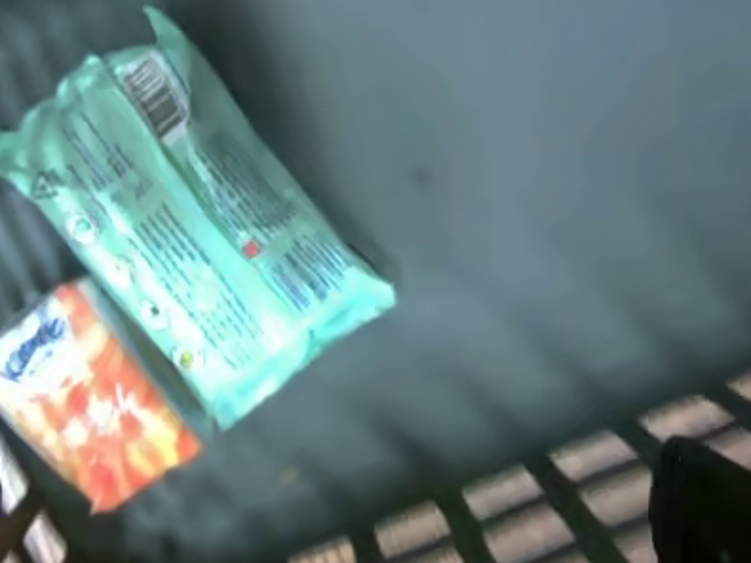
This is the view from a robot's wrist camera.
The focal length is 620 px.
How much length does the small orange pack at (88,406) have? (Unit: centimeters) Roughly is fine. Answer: around 7 cm
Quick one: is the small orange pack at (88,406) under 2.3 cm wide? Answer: no
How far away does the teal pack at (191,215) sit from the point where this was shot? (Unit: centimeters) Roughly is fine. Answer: around 21 cm
